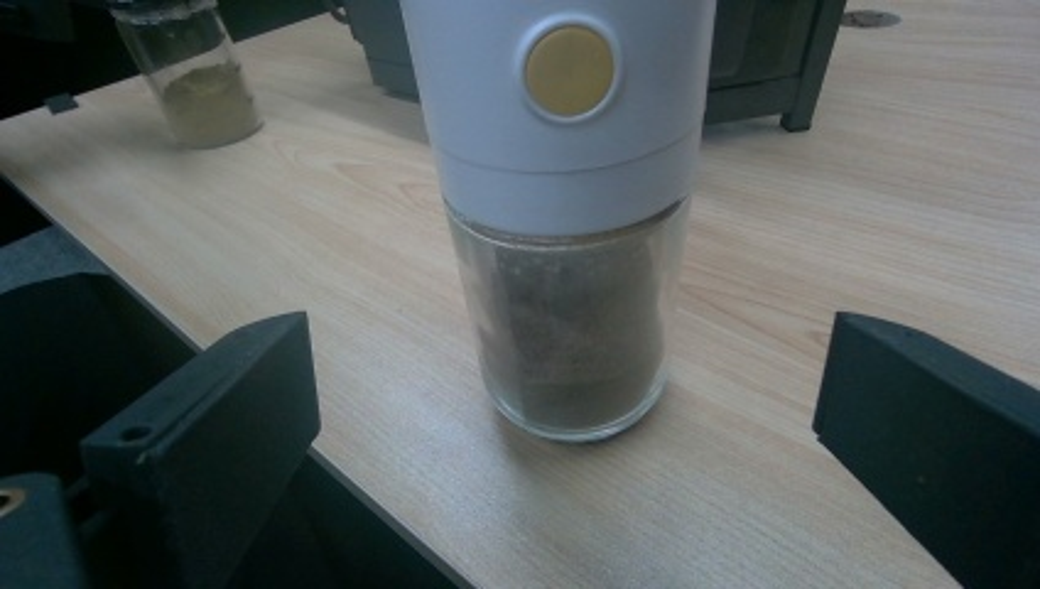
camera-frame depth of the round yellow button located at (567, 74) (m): 0.08
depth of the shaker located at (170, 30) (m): 0.32
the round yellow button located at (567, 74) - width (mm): 14
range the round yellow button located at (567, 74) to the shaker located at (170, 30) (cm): 34
